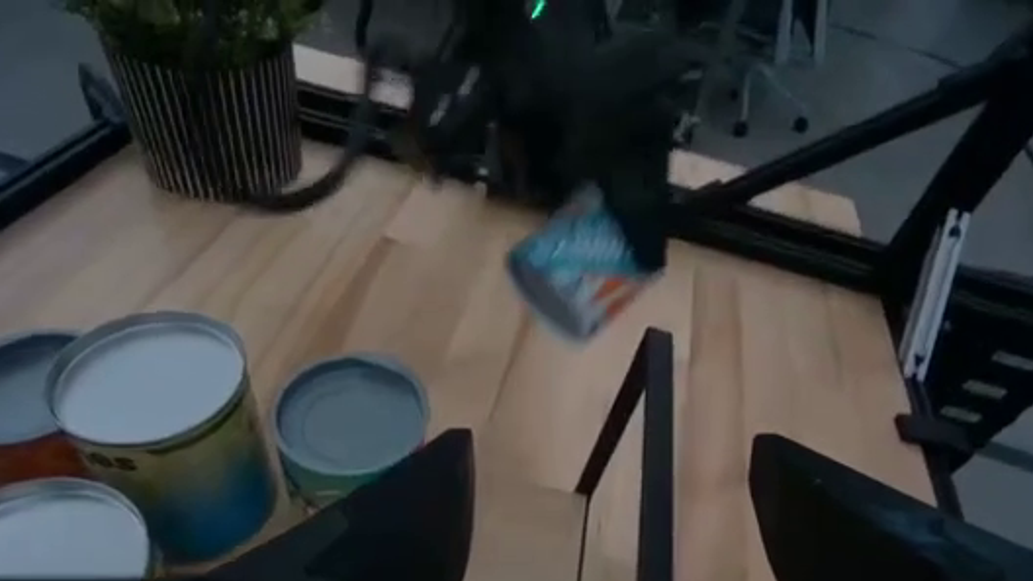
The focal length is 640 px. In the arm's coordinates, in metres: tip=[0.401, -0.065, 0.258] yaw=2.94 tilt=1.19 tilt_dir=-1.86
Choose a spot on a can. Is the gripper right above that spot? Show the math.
Can: pixel (147, 384)
Spot straight below the gripper: below the image
Error right in the image ≈ -0.152 m
Error up in the image ≈ 0.105 m
Image right, in the arm's axes = (cos(yaw), sin(yaw)) = (cos(2.94), sin(2.94)) = (-0.980, 0.200)
Image up, in the arm's axes = (-sin(yaw), cos(yaw)) = (-0.200, -0.980)
Move = error right × image right + error up × image up = -0.152 × (-0.980, 0.200) + 0.105 × (-0.200, -0.980) = (0.128, -0.133) m
New position = tip + move = (0.401, -0.065) + (0.128, -0.133) = (0.529, -0.198) m
Distance to move = √(0.128² + (-0.133)²) = 0.185 m
Lined up (within 0.02 m)? 0.185 ≥ 0.02, so no
